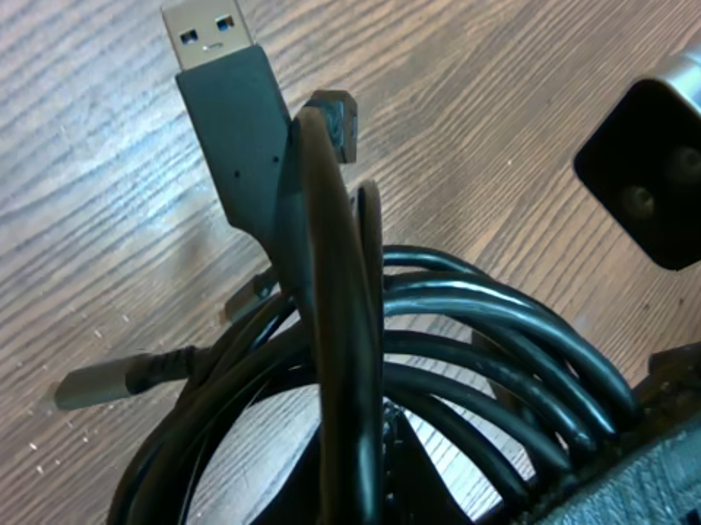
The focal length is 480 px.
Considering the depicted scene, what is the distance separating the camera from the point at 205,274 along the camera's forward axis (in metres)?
0.234

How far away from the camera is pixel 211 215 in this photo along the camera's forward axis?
23.5 centimetres

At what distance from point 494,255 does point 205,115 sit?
216 millimetres

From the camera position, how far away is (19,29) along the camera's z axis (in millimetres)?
209

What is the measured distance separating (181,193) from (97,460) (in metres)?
0.128

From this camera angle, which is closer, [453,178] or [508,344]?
[508,344]

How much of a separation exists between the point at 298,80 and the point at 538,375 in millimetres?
207

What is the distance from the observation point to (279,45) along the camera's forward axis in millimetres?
245

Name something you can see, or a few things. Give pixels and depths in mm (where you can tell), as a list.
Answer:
- USB plug (216, 51)
- small grey plug (97, 382): 214 mm

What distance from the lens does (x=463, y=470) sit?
0.281 m

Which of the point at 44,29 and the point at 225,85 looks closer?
the point at 225,85

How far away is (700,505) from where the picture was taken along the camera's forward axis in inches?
2.61

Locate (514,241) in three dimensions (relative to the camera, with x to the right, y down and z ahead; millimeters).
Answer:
(103, -13, 293)

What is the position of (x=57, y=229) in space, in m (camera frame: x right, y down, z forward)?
(-0.128, -0.014, 0.214)

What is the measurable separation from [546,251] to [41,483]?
29.6 centimetres

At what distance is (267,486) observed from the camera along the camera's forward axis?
245 mm

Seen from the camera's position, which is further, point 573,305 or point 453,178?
point 573,305

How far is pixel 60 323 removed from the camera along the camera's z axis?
215mm
